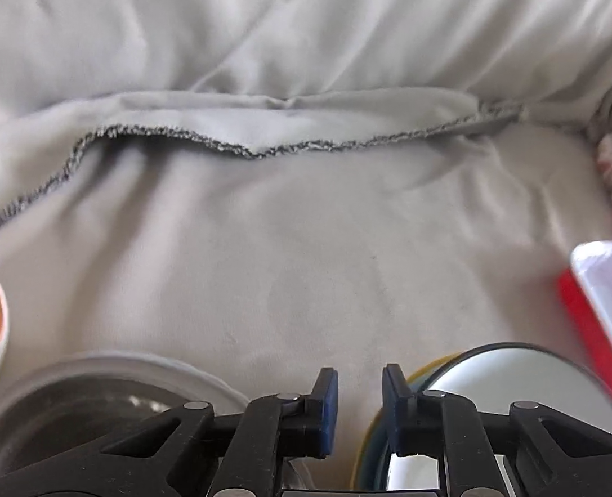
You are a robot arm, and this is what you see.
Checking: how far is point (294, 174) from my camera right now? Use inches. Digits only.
14.0
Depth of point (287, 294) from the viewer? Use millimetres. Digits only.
279
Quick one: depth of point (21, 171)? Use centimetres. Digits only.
30.0
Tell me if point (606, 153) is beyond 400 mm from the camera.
Yes
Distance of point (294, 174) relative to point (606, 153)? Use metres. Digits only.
0.471
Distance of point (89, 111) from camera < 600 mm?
Yes
